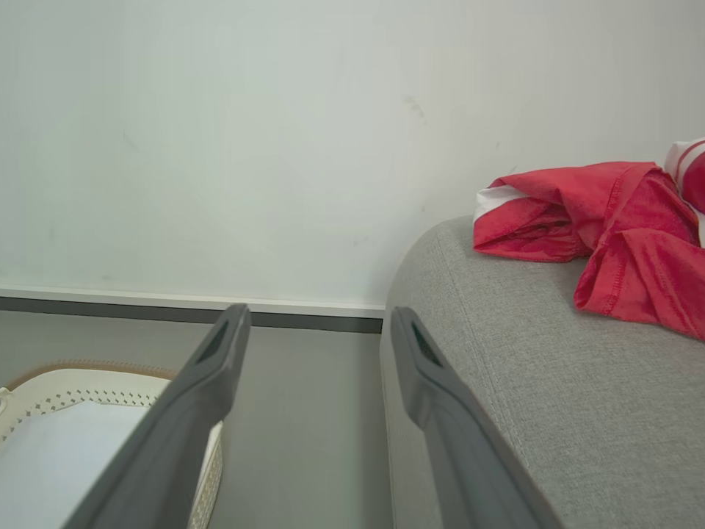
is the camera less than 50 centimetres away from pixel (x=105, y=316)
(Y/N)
N
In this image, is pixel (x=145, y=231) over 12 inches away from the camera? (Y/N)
Y
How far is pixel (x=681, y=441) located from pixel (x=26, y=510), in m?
Straight line: 0.614 metres.
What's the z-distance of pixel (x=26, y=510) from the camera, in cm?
It's about 34.7 centimetres away.
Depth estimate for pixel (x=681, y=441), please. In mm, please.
194 millimetres from the camera.
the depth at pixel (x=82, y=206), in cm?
Roughly 59.1 centimetres from the viewpoint.
